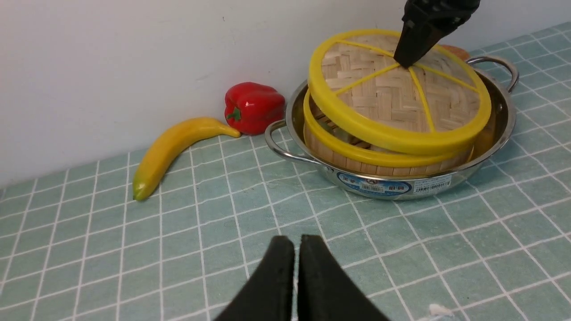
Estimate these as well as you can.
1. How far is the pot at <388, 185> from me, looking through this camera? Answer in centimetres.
43.8cm
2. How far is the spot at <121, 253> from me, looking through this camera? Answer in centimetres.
49.4cm
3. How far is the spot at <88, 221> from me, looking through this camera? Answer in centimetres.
54.2cm
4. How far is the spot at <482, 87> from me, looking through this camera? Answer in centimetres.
49.2cm
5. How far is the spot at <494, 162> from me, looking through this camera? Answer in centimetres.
51.9cm
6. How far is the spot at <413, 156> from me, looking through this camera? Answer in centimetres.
43.9cm
